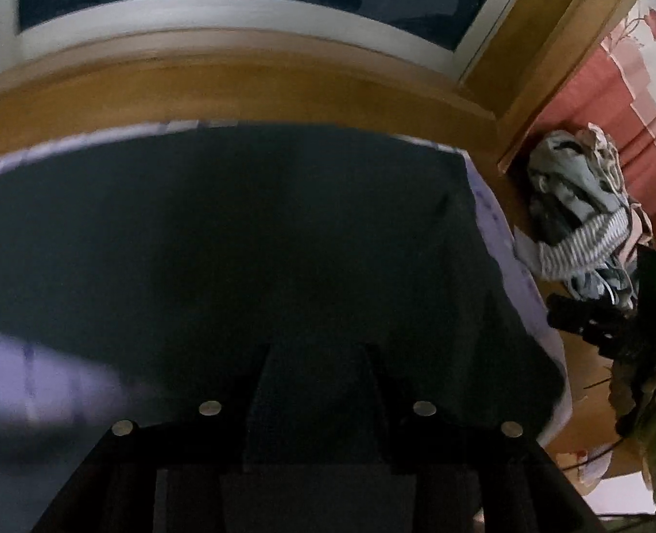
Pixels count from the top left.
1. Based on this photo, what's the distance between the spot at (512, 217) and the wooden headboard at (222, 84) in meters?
0.46 meters
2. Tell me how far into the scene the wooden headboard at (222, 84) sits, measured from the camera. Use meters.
0.25 meters
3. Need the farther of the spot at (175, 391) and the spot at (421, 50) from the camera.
the spot at (421, 50)
